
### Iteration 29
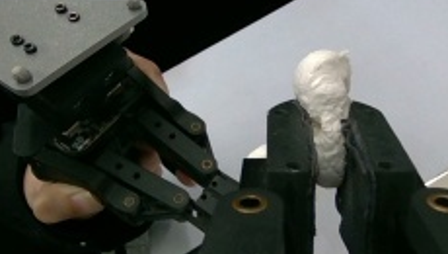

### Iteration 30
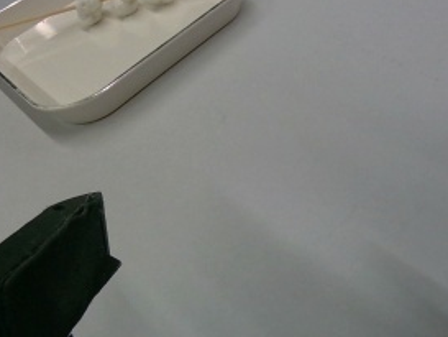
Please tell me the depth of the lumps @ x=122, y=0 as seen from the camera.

10.3 inches

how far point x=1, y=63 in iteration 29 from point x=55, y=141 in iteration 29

1.9 inches

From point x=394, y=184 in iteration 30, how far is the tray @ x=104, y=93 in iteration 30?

5.6 inches

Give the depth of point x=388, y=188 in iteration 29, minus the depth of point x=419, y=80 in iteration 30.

-3.5 inches

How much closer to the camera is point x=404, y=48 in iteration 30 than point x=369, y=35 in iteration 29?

7.7 inches

